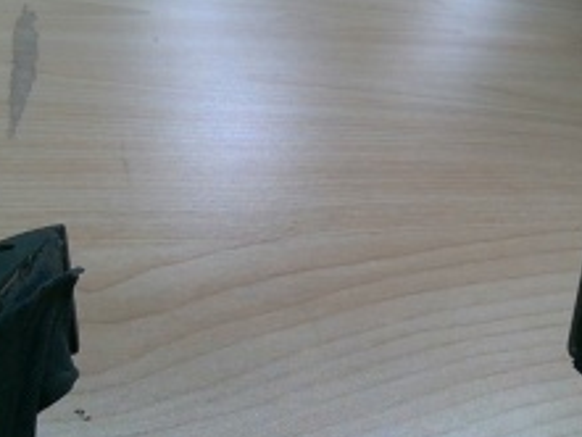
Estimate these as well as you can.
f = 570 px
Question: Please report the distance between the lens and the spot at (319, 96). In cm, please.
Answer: About 25 centimeters.

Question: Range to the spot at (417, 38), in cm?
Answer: About 31 centimeters.

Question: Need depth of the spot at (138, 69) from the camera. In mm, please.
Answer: About 230 millimeters.

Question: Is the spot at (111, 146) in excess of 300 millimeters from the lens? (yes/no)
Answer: No.

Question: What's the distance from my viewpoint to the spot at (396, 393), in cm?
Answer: About 15 centimeters.

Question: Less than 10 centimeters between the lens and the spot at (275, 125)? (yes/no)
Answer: No.

